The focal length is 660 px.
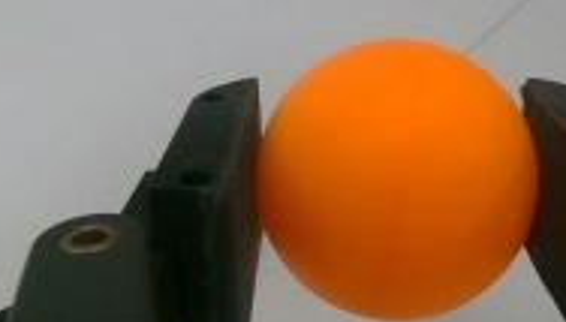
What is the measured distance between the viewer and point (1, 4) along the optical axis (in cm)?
24.1

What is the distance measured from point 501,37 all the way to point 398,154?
14.9cm

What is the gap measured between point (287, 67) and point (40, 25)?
87 mm

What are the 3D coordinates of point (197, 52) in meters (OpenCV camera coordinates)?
(-0.027, -0.035, 0.220)

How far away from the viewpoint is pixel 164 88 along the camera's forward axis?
8.36 inches

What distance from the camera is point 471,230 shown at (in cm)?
8.8

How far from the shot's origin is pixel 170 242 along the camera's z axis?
3.29 inches

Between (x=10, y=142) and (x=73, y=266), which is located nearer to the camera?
(x=73, y=266)

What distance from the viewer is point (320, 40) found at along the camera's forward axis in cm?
22.0

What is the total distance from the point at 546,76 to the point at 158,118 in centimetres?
12.4

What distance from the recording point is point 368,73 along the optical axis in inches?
3.59

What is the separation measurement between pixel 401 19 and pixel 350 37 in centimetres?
2.0

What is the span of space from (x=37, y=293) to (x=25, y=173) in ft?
0.45

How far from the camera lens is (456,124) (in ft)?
0.28

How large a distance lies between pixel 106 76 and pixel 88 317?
161 mm

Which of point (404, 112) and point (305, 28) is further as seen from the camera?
point (305, 28)

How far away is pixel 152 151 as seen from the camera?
0.20 m

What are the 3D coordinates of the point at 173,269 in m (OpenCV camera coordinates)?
(-0.014, 0.014, 0.084)

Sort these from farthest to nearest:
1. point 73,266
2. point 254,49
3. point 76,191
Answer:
point 254,49 → point 76,191 → point 73,266

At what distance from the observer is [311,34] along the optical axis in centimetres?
22.2

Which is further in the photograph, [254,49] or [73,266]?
[254,49]

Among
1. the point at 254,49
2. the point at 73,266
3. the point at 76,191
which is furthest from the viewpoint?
the point at 254,49

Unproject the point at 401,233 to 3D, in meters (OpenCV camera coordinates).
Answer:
(0.016, 0.010, 0.087)
